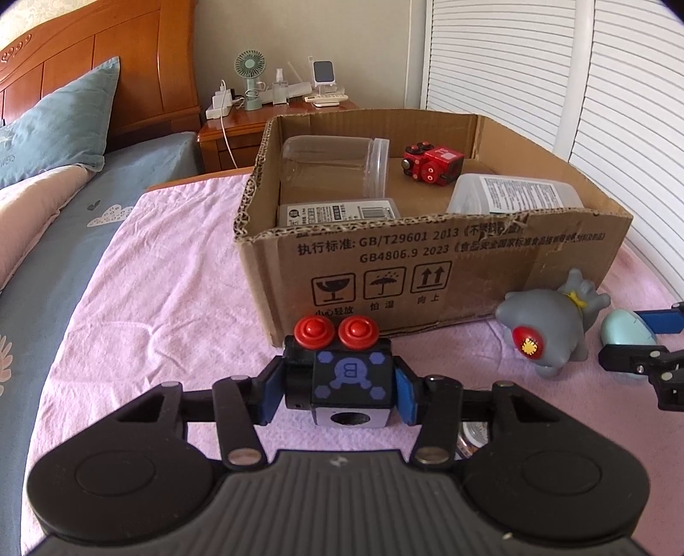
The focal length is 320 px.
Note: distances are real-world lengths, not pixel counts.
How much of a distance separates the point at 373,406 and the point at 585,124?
0.653 m

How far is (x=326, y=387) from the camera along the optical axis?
0.127 m

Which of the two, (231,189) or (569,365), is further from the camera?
(231,189)

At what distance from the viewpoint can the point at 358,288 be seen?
151 mm

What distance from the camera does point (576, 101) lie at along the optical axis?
0.406m

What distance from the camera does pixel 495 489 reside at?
0.150 feet

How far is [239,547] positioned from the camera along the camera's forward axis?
35mm

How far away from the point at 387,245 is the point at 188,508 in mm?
120

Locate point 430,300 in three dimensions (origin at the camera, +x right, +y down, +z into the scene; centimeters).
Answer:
(5.0, 0.7, 16.5)

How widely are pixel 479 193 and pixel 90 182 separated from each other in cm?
87.6

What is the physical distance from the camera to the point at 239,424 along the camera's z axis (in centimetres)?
7.2

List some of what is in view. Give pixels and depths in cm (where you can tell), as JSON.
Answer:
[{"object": "clear jar", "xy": [338, 171]}, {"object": "nightstand", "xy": [257, 124], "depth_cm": 74.8}, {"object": "black cube", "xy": [344, 381], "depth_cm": 12.9}, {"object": "red cube", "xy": [434, 165], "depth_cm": 28.1}, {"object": "white container", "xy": [513, 197], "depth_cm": 15.6}, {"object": "flat labelled pack", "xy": [340, 213]}]

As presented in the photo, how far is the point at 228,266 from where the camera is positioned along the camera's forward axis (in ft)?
0.762

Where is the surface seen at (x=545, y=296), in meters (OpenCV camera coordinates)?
(0.114, 0.005, 0.149)

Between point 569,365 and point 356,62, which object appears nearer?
point 569,365

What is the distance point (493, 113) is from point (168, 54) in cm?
99.7

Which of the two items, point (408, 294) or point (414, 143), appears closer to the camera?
point (408, 294)

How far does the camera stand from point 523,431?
61 mm
